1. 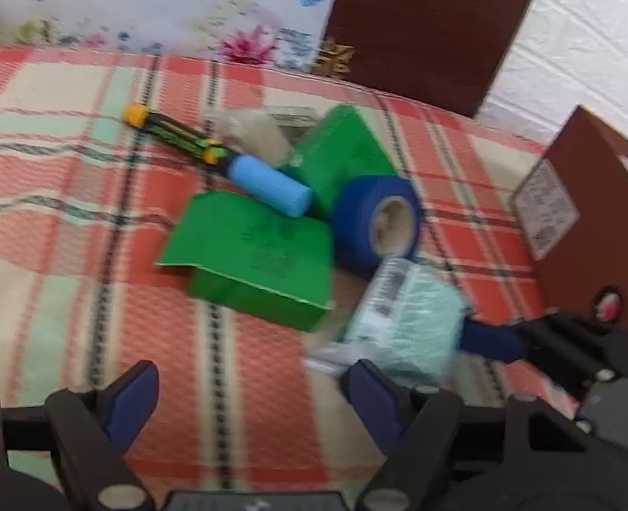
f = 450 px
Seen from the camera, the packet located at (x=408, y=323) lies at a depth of 200 mm.
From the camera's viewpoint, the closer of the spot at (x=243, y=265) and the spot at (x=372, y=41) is the spot at (x=243, y=265).
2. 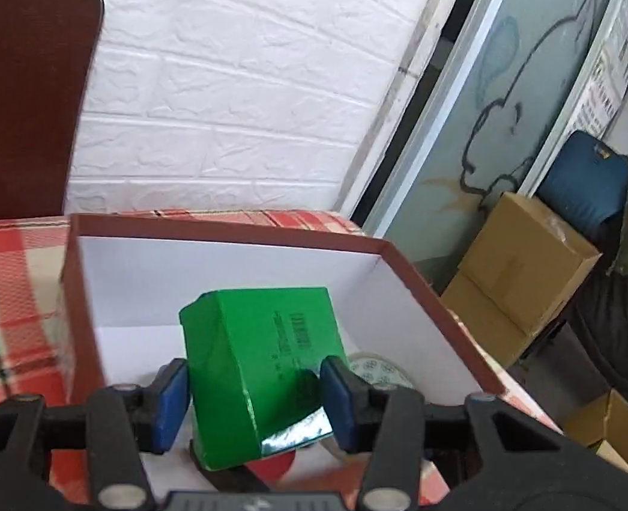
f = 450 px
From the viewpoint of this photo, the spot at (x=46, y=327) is 293 mm away.
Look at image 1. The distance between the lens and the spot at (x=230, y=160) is 234 mm.
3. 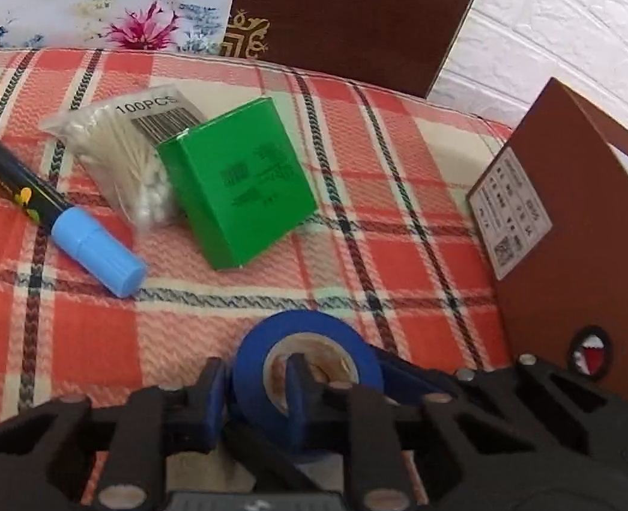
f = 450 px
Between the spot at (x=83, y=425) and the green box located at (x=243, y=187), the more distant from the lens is the green box located at (x=243, y=187).
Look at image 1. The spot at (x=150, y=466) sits 142 mm from the camera.
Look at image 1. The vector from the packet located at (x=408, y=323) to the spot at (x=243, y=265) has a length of 80 mm.
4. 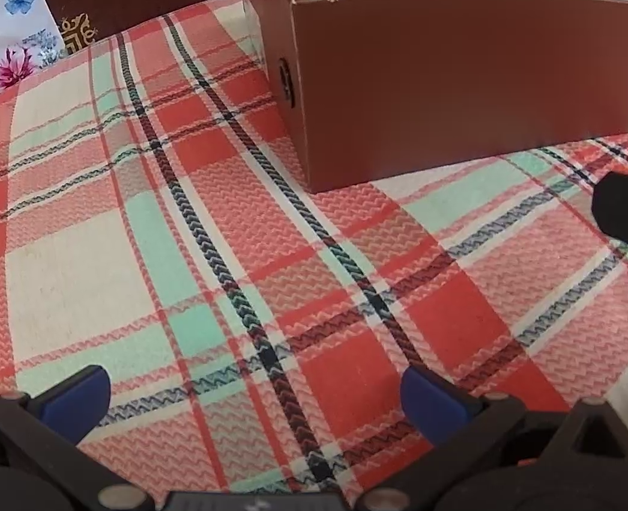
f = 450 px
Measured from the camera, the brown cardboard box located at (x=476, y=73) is 189 mm away.
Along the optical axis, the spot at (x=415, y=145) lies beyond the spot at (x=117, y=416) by 60 mm.
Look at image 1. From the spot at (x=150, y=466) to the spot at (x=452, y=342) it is 146 mm.
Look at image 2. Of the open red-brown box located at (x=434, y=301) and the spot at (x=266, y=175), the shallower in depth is the open red-brown box located at (x=434, y=301).
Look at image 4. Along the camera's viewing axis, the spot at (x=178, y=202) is 237 mm out.
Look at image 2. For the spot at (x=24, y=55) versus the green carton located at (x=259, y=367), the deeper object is the spot at (x=24, y=55).
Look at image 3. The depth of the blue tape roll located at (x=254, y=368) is 142 mm.
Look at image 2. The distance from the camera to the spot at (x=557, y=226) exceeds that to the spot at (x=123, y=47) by 895 mm.
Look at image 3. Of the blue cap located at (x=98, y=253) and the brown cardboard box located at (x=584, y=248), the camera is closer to the blue cap.
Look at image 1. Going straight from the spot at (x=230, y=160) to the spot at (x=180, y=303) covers 85 mm.
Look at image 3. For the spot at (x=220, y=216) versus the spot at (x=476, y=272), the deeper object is the spot at (x=476, y=272).
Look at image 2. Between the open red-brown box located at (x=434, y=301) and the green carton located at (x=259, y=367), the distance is 273 mm.
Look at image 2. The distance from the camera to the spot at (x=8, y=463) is 56 mm.
